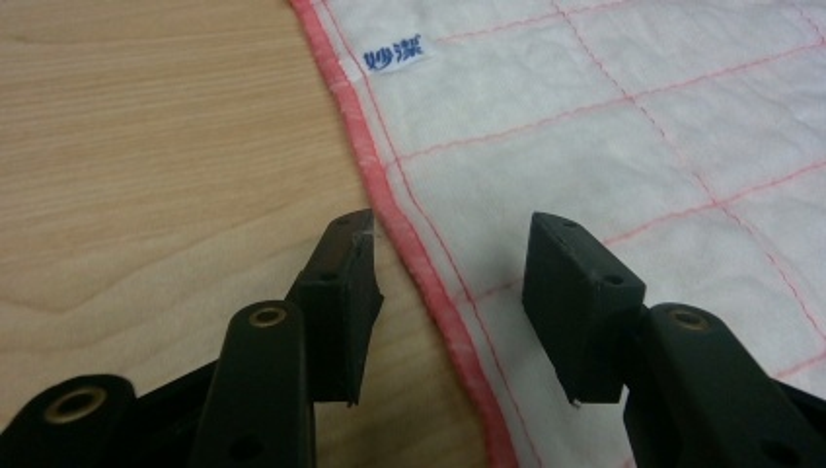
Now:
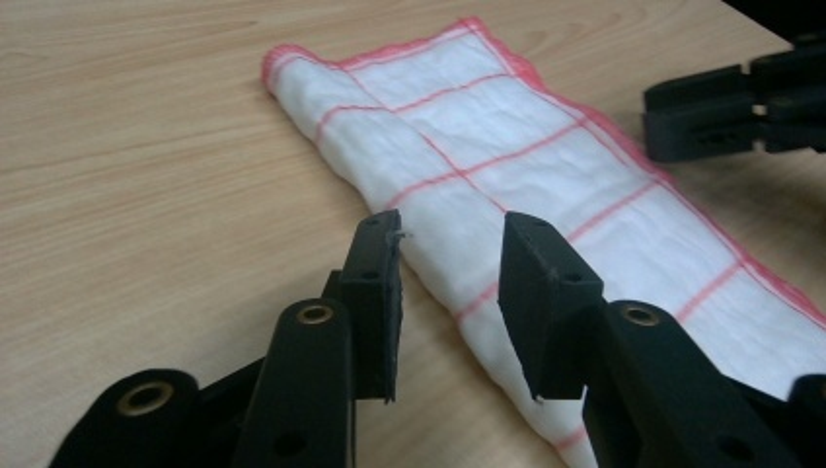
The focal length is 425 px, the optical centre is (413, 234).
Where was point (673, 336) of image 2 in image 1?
on the gripper
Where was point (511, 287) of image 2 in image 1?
on the gripper
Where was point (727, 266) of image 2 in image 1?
out of view
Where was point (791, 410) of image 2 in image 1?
on the gripper
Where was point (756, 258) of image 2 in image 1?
out of view
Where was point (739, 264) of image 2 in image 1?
out of view
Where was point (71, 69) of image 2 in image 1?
out of view
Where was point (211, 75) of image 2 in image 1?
out of view
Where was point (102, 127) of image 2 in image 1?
out of view
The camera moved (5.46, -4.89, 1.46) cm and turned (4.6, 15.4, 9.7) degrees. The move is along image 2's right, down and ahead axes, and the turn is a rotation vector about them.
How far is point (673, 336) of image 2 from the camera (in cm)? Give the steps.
Same point in image 1: it moves with the camera, so can't triangulate
Depth by eye ≈ 6.5 cm
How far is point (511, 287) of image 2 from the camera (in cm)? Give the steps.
Same point in image 1: it moves with the camera, so can't triangulate
Depth by eye ≈ 9.4 cm
